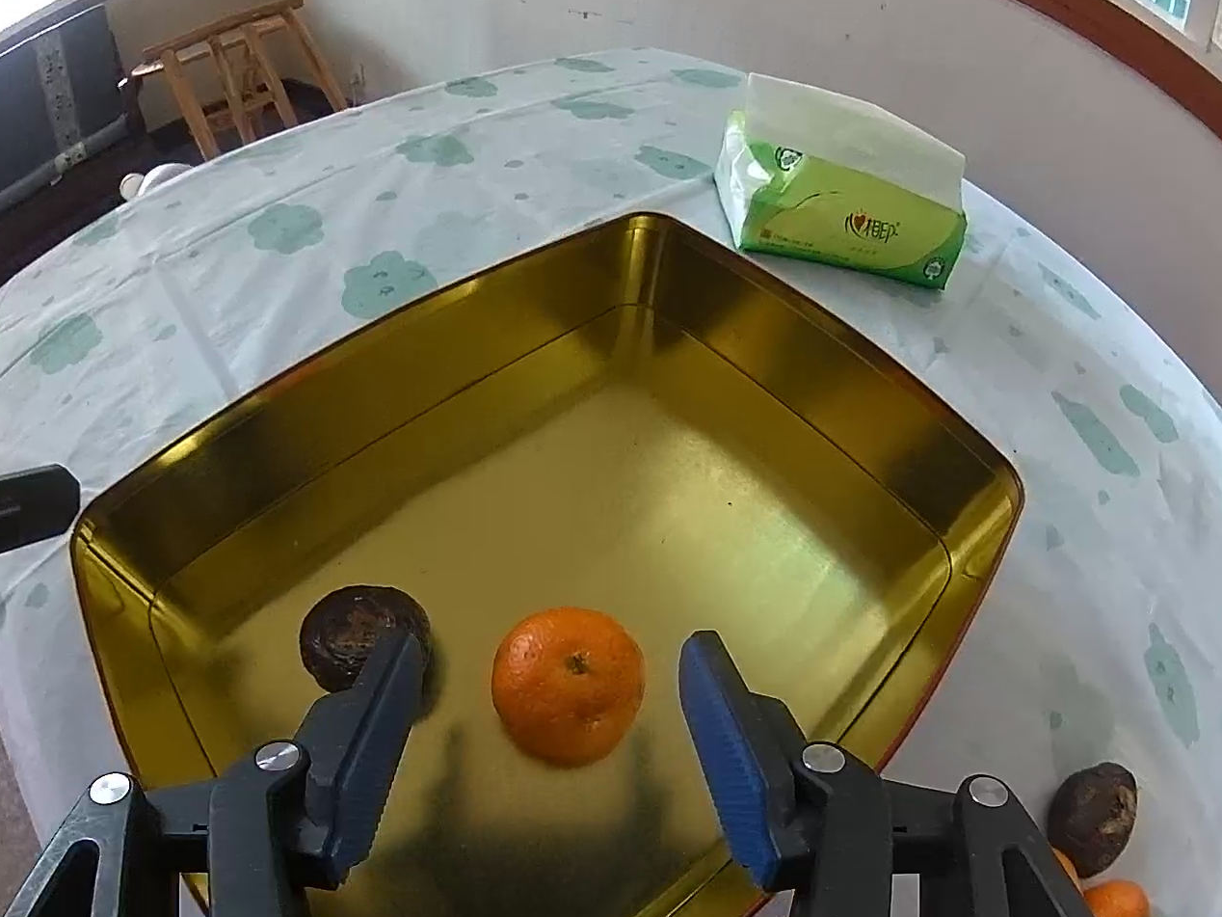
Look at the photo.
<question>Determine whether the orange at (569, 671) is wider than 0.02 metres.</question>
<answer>Yes</answer>
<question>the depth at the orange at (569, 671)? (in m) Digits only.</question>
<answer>0.133</answer>
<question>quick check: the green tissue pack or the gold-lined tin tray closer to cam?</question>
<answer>gold-lined tin tray</answer>
